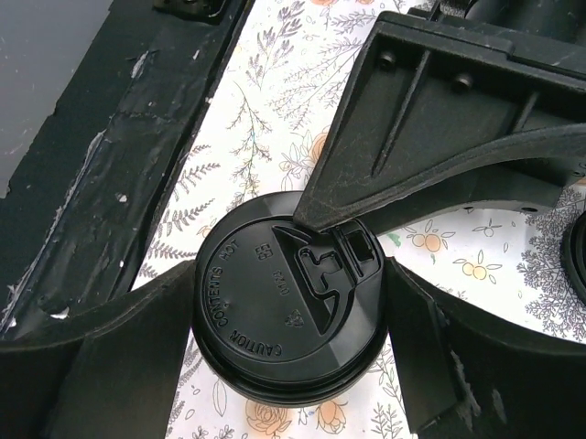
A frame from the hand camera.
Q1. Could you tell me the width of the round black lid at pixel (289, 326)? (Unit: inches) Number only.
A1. 2.9

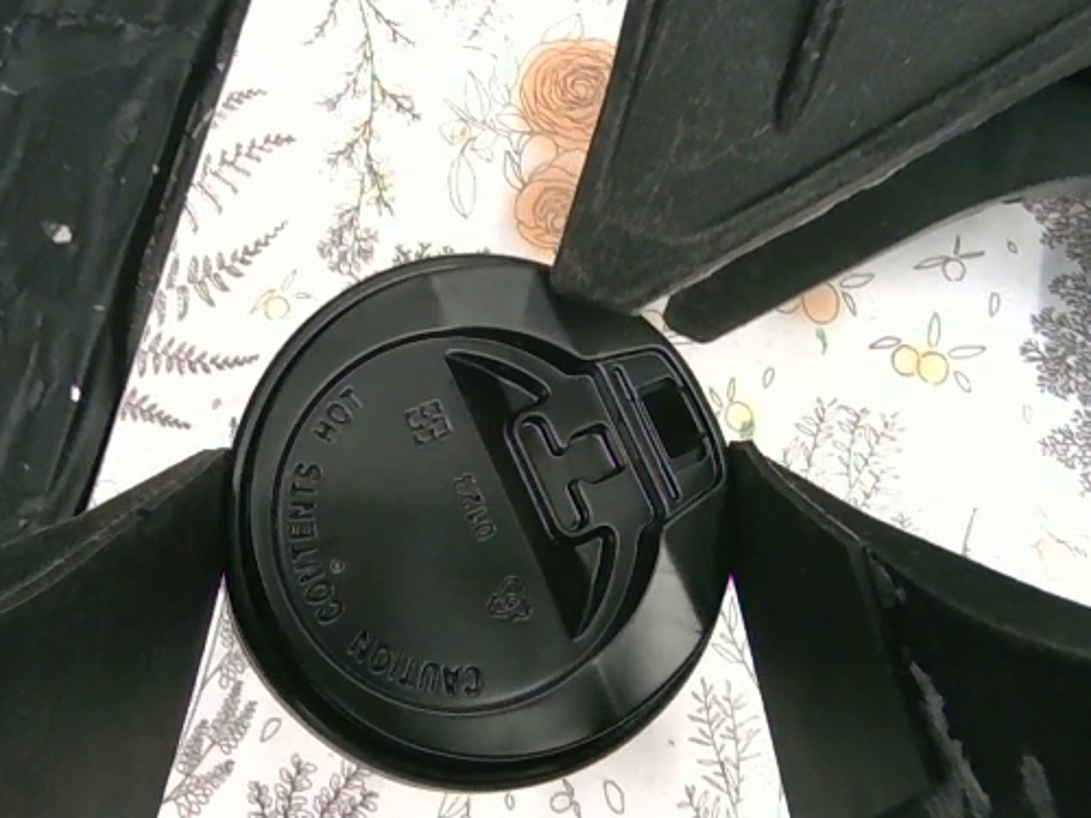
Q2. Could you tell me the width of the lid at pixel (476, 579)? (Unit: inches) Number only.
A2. 2.9

